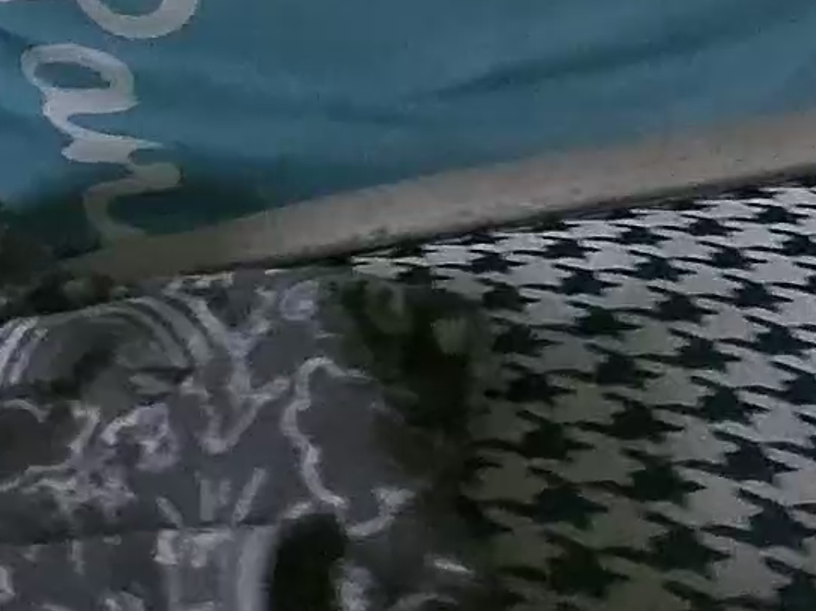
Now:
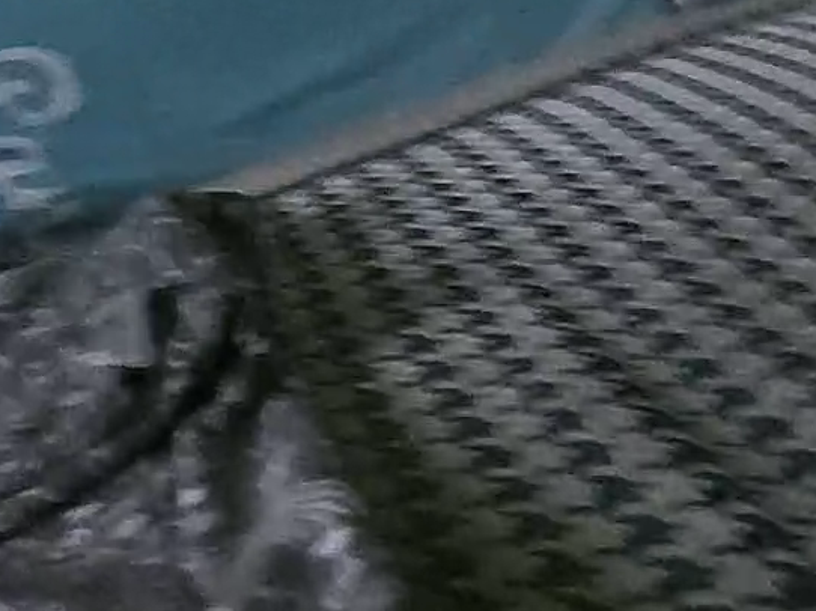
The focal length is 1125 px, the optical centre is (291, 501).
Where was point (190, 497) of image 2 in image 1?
out of view
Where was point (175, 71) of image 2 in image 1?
out of view
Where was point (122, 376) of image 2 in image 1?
out of view
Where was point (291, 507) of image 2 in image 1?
out of view
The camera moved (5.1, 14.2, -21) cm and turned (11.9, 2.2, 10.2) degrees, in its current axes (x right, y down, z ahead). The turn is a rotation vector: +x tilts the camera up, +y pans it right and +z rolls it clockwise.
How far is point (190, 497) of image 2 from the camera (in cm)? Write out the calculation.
In image 1: out of view, so can't triangulate
Estimated depth ≈ 35.1 cm
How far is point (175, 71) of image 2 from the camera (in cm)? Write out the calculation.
In image 1: out of view, so can't triangulate
Estimated depth ≈ 60.0 cm
